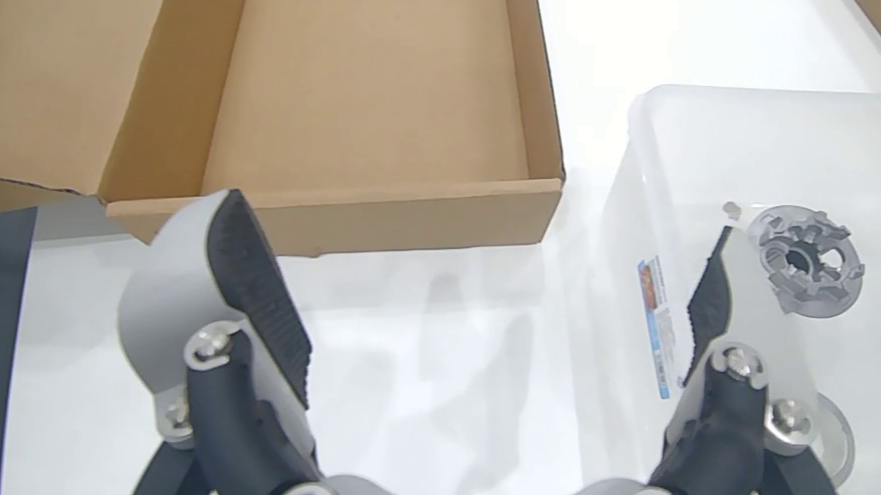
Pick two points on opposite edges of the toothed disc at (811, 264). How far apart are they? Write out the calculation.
Physical span: about 5.7 cm
Edges: (787, 206), (833, 316)
Span in pixels = sqrt((833 - 787)^2 + (316 - 206)^2) = 119 px
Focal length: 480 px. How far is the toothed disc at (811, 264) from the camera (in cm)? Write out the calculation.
Distance from the camera = focal length * physical span / span in pixels = 480 * 5.7 / 119 = 23.0 cm
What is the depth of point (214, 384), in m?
0.077
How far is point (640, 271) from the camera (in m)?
0.226
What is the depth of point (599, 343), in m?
0.260
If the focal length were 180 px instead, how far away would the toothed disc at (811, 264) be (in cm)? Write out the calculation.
Distance from the camera = focal length * physical span / span in pixels = 180 * 5.7 / 119 = 8.6 cm
